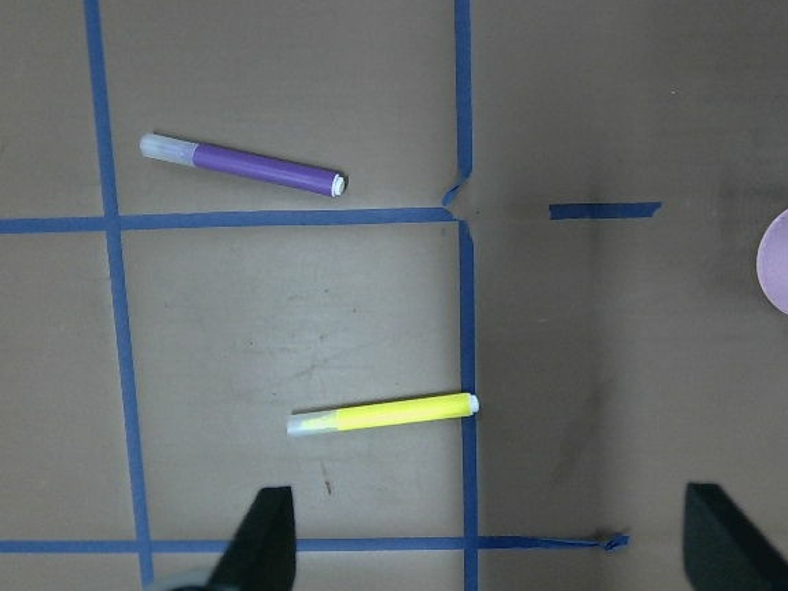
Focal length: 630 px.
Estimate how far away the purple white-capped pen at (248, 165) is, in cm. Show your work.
Actual size ≈ 13.9 cm
Edge pixels: (140, 142), (345, 186)
Size in the image = √((345 − 140)² + (186 − 142)²) = 210 px
Distance = focal length × actual size / size in the image = 630 × 13.9 / 210 = 41.7 cm
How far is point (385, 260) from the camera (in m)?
0.433
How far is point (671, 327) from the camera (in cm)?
43.5
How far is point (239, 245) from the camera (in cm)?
43.3
